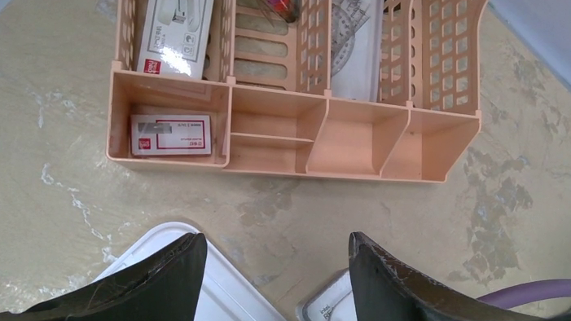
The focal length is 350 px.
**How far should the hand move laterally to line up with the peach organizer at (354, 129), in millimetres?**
Right by 70 millimetres

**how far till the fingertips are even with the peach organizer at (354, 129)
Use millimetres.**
203 millimetres

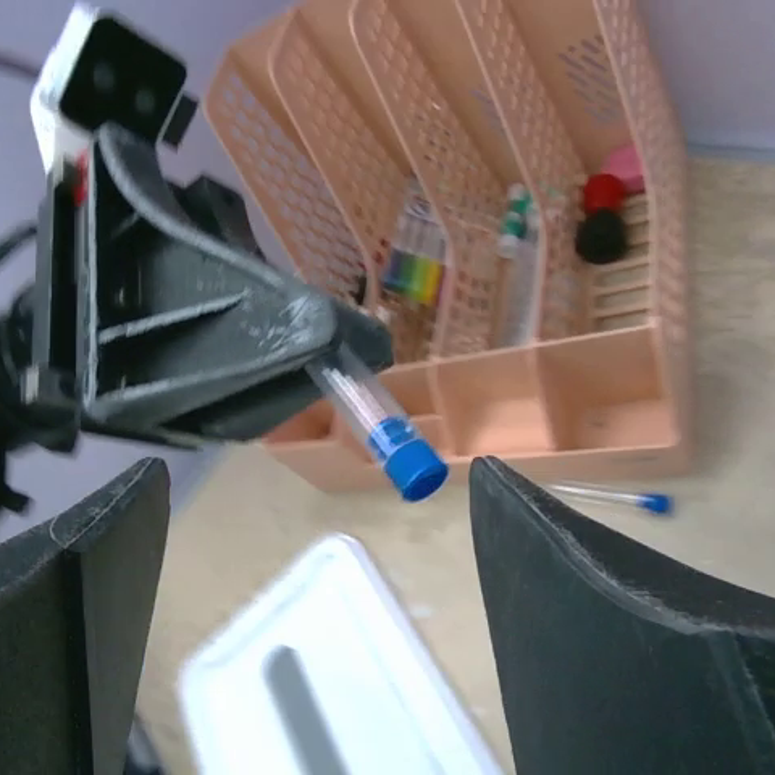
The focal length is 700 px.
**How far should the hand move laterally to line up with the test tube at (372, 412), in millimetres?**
Right by 13 millimetres

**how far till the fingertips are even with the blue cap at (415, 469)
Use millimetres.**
6 millimetres

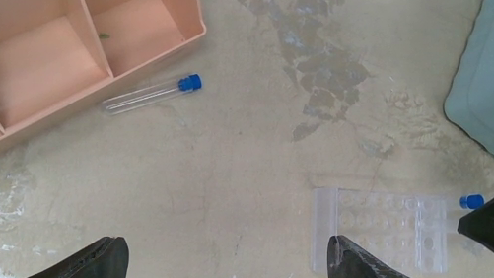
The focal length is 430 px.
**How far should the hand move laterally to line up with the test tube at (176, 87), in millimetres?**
Left by 53 millimetres

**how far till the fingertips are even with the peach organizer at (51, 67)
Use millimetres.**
173 millimetres

